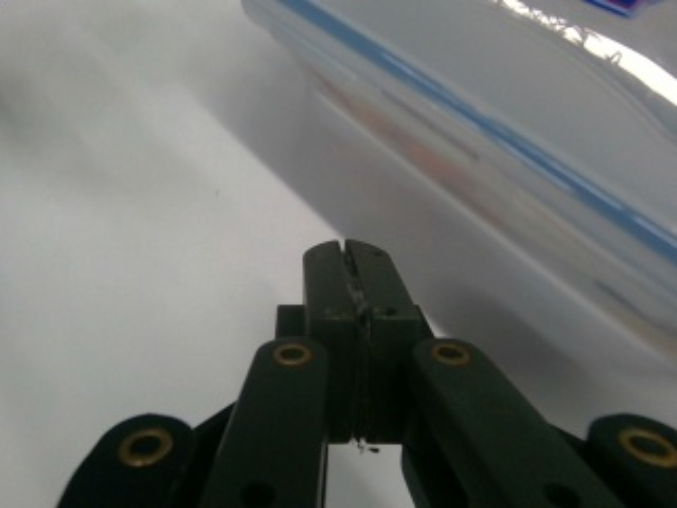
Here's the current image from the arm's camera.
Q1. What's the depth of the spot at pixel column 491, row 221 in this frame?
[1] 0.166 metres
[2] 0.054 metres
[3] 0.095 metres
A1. 1

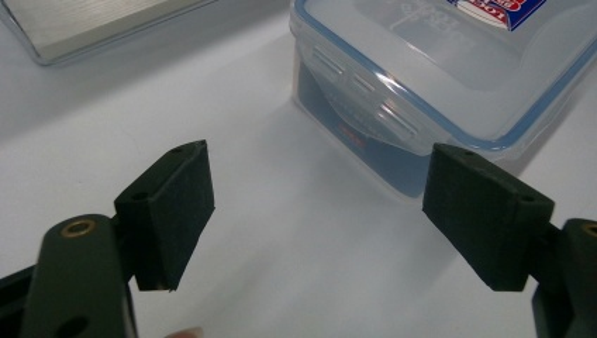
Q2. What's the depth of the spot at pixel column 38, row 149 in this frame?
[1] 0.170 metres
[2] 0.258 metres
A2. 1

